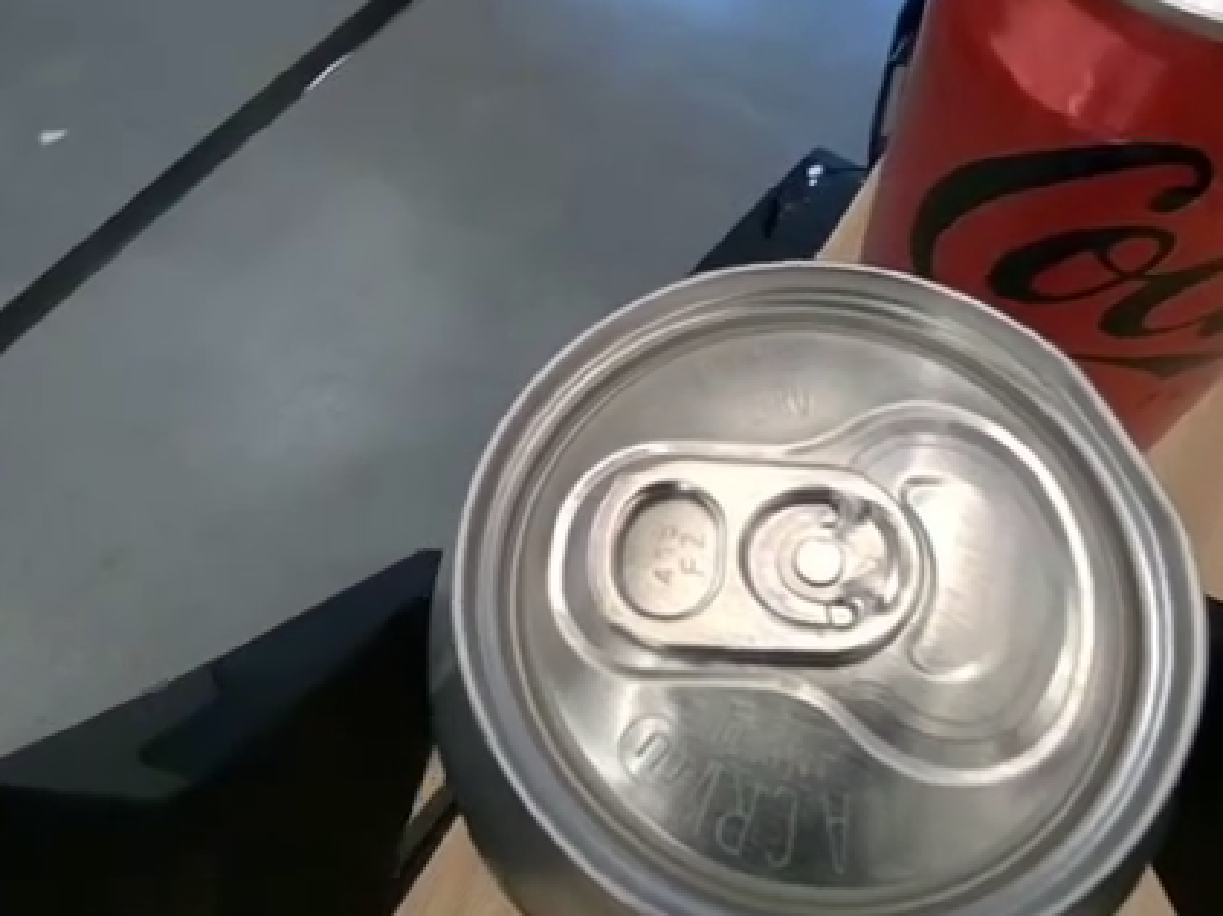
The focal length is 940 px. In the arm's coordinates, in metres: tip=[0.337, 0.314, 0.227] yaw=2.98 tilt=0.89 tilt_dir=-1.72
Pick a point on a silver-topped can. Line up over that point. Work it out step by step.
Silver-topped can: at (821, 586)
Going straight down, the gripper lands at: (727, 599)
Offset right in the picture: about 0.004 m
Offset up in the picture: about -0.013 m
Picture right, in the arm's axes = (cos(yaw), sin(yaw)) = (cos(2.98), sin(2.98)) = (-0.987, 0.161)
Picture up, in the arm's axes = (-sin(yaw), cos(yaw)) = (-0.161, -0.987)
Move = offset right * picture right + offset up * picture up = 0.004 * (-0.987, 0.161) + (-0.013) * (-0.161, -0.987) = (-0.002, 0.013) m
New position = tip + move = (0.337, 0.314) + (-0.002, 0.013) = (0.335, 0.327) m
Distance to move = sqrt((-0.002)^2 + 0.013^2) = 0.013 m
Lined up before moving (within 0.02 m)? 0.013 < 0.02, so yes
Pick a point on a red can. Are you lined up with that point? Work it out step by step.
Red can: at (1169, 166)
Going straight down, the gripper lands at: (727, 599)
Offset right in the picture: about 0.049 m
Offset up in the picture: about 0.038 m
Picture right, in the arm's axes = (cos(yaw), sin(yaw)) = (cos(2.98), sin(2.98)) = (-0.987, 0.161)
Picture up, in the arm's axes = (-sin(yaw), cos(yaw)) = (-0.161, -0.987)
Move = offset right * picture right + offset up * picture up = 0.049 * (-0.987, 0.161) + 0.038 * (-0.161, -0.987) = (-0.054, -0.030) m
New position = tip + move = (0.337, 0.314) + (-0.054, -0.030) = (0.283, 0.284) m
Distance to move = sqrt((-0.054)^2 + (-0.030)^2) = 0.062 m
Lined up (within 0.02 m)? 0.062 >= 0.02, so no
